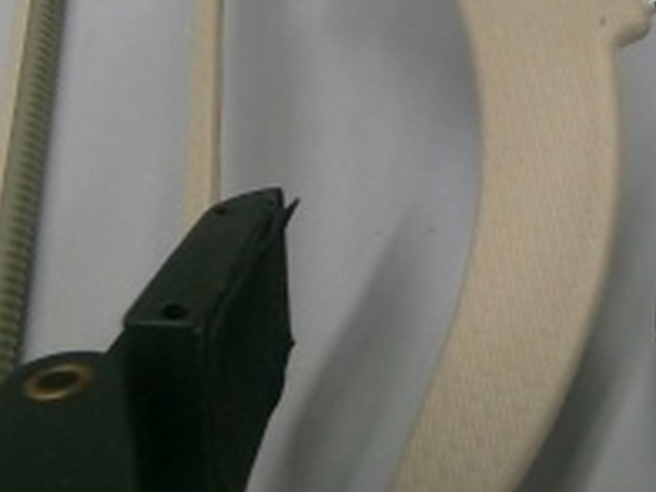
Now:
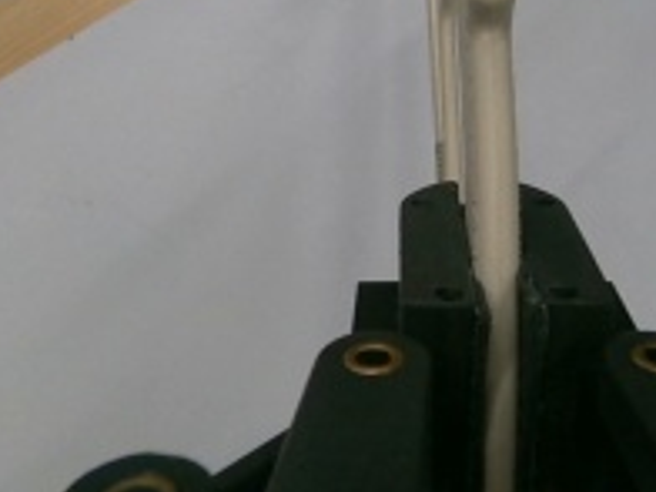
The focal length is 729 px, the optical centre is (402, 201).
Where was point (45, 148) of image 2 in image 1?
out of view
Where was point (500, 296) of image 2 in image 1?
moved
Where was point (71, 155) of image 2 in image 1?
out of view
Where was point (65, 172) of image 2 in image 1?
out of view
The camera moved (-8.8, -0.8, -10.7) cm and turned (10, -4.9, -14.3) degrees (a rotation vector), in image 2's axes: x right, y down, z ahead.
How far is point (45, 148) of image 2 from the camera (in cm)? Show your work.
In image 1: out of view, so can't triangulate
Estimated depth: about 30.5 cm
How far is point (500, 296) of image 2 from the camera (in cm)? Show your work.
In image 1: it moved, so can't triangulate
Estimated depth: about 8.2 cm
